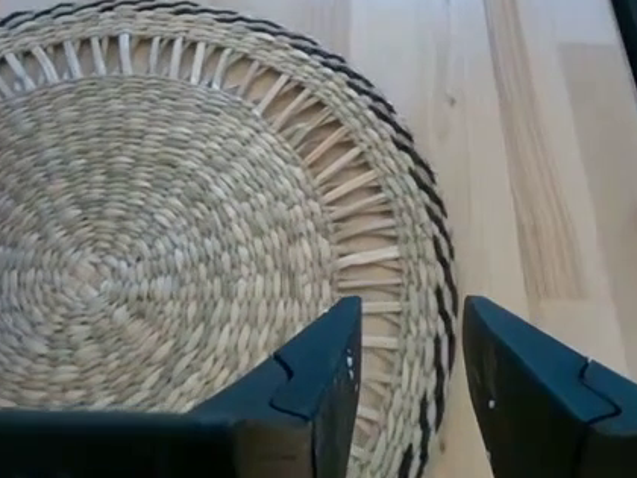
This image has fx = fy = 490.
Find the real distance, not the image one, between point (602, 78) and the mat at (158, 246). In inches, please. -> 11.4
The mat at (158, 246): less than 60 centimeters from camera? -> Yep
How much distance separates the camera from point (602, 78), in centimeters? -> 30.0
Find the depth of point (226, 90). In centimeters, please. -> 29.9
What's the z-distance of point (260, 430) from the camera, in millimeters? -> 39
